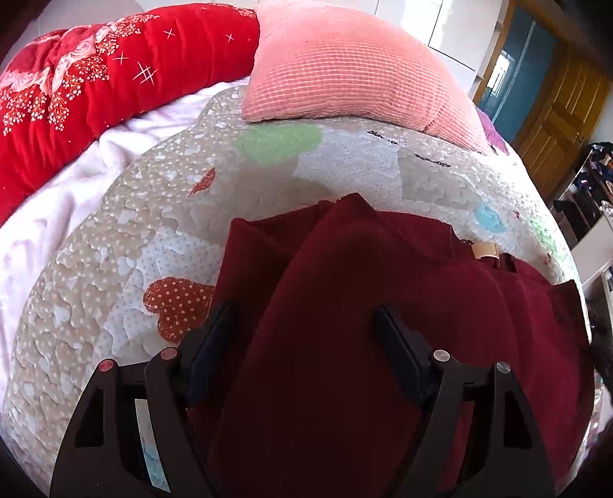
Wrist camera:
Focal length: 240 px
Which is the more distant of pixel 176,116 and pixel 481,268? pixel 176,116
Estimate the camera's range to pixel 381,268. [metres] 0.126
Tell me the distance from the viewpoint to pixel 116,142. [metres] 0.206
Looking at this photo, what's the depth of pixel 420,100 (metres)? 0.253
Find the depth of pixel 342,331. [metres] 0.107
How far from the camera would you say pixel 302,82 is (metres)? 0.216
